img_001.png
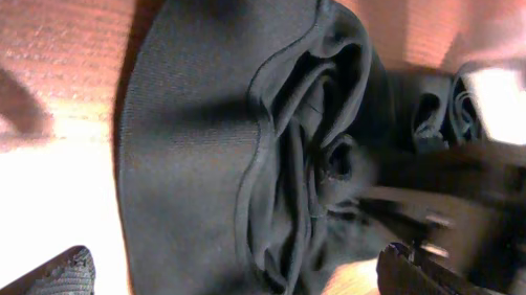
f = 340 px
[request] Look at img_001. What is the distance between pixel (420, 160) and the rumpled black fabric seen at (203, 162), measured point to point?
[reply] 10.8 cm
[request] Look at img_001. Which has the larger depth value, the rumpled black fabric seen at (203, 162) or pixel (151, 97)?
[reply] The rumpled black fabric seen at (203, 162)
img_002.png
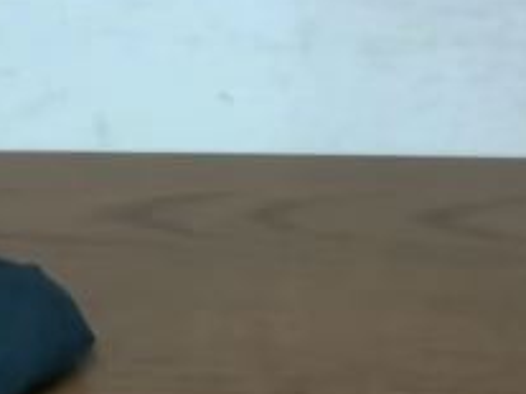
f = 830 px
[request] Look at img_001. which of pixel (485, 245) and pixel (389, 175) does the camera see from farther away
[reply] Pixel (389, 175)
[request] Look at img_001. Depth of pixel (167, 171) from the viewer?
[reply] 14.4 cm
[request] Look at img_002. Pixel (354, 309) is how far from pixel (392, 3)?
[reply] 23.9 cm
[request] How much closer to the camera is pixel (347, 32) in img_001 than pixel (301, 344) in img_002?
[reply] 22.2 cm
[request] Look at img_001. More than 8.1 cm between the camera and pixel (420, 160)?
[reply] Yes
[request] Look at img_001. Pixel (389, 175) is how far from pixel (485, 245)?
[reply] 5.1 cm
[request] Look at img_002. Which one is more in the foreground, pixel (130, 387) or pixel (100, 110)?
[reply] Pixel (130, 387)
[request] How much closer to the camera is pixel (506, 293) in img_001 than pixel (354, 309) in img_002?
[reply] 30.1 cm
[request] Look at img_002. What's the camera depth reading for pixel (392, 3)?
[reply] 57.9 cm
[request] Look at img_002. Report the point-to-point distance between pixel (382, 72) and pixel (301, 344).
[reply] 25.8 cm
